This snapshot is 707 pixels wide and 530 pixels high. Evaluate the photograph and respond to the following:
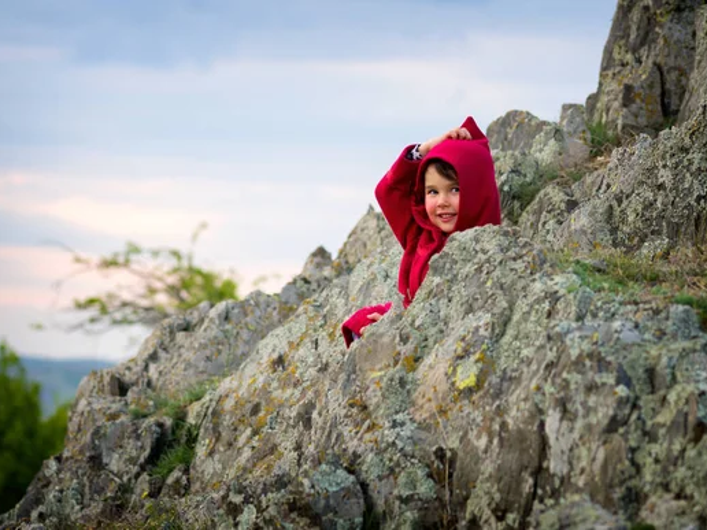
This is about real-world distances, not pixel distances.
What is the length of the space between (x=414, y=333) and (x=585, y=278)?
1.54 metres

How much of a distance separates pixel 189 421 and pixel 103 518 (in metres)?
1.89

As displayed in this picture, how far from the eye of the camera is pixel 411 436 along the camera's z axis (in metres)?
6.43

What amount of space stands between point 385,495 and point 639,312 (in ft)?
7.53

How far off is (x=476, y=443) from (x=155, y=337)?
10701mm

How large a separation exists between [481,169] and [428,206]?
0.64 metres

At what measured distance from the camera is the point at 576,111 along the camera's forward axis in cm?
1359

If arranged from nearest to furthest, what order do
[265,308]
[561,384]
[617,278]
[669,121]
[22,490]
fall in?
[561,384] < [617,278] < [669,121] < [265,308] < [22,490]

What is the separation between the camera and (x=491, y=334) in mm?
6451

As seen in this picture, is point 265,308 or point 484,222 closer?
point 484,222

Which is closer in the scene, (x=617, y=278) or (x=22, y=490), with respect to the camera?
(x=617, y=278)

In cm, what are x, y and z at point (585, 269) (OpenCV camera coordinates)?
(187, 3, 679)

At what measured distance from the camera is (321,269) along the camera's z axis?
1569 cm

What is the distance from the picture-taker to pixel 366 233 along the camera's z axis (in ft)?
47.9

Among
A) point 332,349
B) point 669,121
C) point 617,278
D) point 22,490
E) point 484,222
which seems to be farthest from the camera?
point 22,490

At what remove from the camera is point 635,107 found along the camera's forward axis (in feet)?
41.1

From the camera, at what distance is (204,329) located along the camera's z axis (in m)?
14.7

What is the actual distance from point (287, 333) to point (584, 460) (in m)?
6.83

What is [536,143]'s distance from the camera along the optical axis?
42.2 feet

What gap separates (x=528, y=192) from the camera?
464 inches

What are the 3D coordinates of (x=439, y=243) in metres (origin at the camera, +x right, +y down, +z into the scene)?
(0.84, -0.21, 8.25)

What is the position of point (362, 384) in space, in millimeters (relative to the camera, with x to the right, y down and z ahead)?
(78, 1042, 7371)

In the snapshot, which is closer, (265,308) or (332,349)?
(332,349)
